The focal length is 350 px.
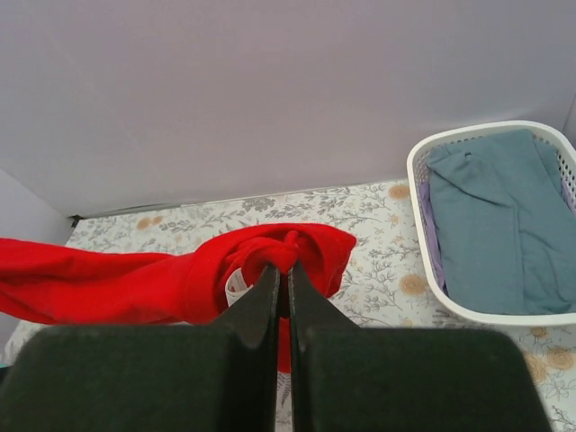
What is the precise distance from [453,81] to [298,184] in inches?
14.12

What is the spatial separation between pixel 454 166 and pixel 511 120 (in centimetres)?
14.1

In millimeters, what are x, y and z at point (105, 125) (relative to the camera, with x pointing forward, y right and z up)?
(726, -378, 195)

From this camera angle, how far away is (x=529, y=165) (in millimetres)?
569

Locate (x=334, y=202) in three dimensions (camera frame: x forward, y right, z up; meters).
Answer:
(0.729, 0.095, 0.035)

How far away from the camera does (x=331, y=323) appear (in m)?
0.080

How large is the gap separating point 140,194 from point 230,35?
0.501 m

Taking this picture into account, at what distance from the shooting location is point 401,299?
1.841 ft

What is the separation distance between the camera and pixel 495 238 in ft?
1.730

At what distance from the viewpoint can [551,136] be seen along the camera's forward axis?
1.840ft

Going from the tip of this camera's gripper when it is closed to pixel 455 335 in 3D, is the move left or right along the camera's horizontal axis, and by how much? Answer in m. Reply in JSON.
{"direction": "right", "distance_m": 0.017}

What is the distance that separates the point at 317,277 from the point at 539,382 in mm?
456

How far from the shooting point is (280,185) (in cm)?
79.8

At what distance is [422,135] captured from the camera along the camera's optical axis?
65.1cm

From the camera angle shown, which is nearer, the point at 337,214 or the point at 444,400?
the point at 444,400

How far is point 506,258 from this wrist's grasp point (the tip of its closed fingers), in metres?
0.477

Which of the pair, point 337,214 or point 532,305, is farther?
point 337,214

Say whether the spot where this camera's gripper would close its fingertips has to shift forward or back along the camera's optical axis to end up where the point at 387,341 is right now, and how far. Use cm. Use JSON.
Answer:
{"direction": "back", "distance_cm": 11.6}

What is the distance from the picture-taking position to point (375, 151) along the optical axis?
69.1cm

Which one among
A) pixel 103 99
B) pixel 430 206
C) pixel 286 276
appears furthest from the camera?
pixel 103 99

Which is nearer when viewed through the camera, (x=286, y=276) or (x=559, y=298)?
(x=286, y=276)

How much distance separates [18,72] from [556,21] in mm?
882

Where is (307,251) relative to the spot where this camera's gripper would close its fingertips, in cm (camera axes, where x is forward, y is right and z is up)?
(0.3, 1.0, 0.6)

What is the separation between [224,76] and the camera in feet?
1.974

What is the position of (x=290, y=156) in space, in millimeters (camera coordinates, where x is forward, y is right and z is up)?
(725, 4, 131)

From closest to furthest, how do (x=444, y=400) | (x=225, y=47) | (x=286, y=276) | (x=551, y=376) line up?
(x=444, y=400) < (x=286, y=276) < (x=551, y=376) < (x=225, y=47)

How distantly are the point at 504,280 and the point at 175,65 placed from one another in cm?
61.3
